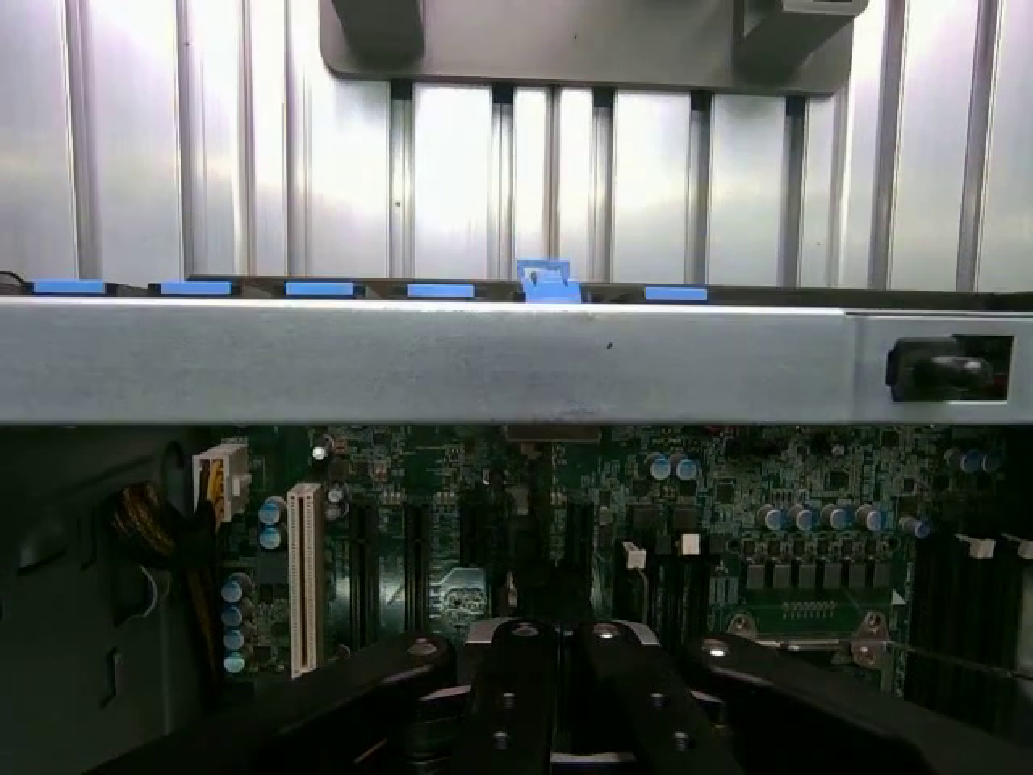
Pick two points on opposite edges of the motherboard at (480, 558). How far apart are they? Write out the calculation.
True size ≈ 27.4 cm
Endpoints: (221, 558), (914, 558)
Size in pixels = 914 - 221 = 693 px
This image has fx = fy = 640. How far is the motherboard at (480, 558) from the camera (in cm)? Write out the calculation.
Distance = focal length * true size / size in pixels = 640 * 27.4 / 693 = 25.3 cm
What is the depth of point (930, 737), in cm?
7.7
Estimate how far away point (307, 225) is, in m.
0.248
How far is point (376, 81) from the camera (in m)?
0.245
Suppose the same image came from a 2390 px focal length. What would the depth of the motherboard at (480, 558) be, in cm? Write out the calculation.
Distance = focal length * true size / size in pixels = 2390 * 27.4 / 693 = 94.5 cm
